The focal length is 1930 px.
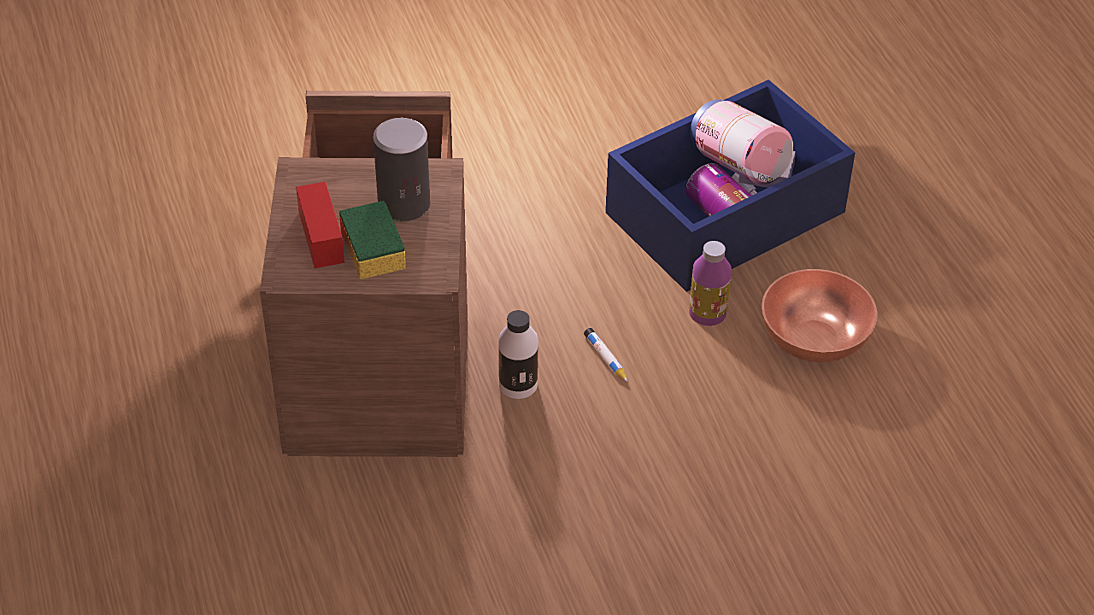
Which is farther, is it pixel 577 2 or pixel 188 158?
pixel 577 2

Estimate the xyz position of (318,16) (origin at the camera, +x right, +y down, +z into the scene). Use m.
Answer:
(-0.381, -0.485, 3.213)

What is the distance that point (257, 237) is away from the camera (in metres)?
2.846

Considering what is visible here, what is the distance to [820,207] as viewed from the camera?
112.19 inches

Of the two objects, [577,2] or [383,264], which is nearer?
[383,264]

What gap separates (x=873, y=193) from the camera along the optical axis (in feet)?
9.607

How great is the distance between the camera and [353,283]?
7.711 ft

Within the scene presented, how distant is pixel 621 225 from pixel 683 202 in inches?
4.32

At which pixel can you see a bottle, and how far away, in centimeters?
(518, 356), 257.3 centimeters

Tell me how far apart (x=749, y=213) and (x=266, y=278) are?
0.751m

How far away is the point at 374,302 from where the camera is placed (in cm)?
234.9

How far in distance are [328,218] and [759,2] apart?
116.1cm

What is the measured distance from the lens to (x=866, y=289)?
106.42 inches

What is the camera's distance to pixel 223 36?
3.174 meters

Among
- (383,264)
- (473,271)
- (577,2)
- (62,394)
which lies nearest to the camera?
(383,264)

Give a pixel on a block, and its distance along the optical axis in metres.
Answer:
(320, 225), 2.356 metres

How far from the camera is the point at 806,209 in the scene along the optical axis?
2831mm

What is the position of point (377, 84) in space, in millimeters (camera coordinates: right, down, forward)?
(-272, -357, 3092)

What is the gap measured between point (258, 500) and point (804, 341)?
0.791 meters
